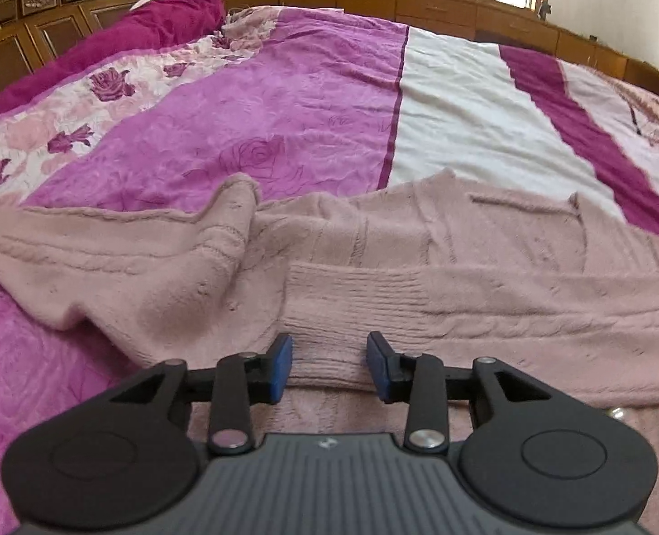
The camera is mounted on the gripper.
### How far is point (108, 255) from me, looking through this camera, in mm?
222 millimeters

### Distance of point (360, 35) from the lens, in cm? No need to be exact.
75 centimeters

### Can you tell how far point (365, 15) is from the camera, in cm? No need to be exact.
175 centimeters

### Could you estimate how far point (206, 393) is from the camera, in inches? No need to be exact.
4 inches

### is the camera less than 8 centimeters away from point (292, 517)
yes

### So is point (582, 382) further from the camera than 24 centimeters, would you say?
no

